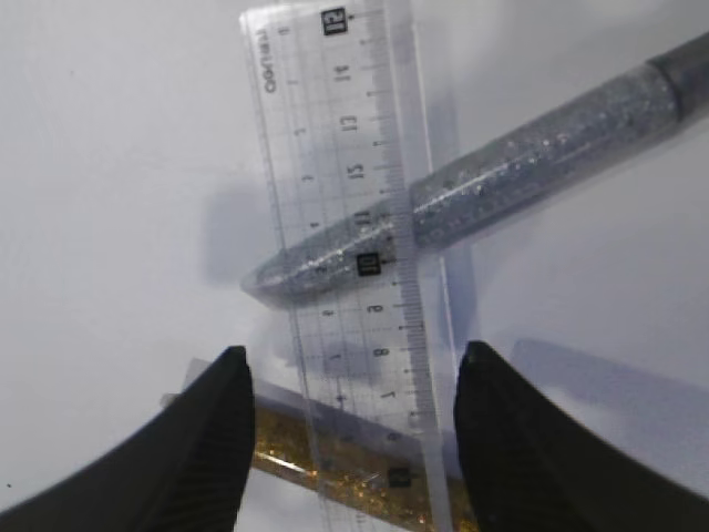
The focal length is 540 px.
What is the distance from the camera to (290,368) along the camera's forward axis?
13.8 centimetres

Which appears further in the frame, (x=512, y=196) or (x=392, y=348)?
(x=392, y=348)

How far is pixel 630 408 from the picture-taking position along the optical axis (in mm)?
126

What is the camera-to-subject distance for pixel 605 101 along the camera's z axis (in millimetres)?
106

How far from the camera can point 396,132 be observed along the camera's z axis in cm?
11.8

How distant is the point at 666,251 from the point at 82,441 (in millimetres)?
157

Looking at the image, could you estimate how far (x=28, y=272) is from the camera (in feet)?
0.478

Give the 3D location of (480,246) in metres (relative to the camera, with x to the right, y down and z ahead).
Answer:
(0.028, 0.000, 0.125)

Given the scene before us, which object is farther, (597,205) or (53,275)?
(53,275)

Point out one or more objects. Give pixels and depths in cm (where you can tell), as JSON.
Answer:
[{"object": "clear ruler", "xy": [352, 222]}, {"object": "silver glitter glue pen", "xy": [521, 161], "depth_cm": 10.9}, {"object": "gold glue pen", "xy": [316, 457], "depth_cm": 13.0}]

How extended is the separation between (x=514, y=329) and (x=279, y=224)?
0.197 ft

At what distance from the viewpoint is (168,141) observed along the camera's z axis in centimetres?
13.3

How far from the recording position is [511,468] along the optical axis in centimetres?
8.6

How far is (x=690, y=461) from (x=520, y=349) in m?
0.046

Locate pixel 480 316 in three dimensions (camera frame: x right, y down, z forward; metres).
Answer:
(0.029, 0.017, 0.128)

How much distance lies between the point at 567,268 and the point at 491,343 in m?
0.024

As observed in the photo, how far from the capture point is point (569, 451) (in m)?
0.077
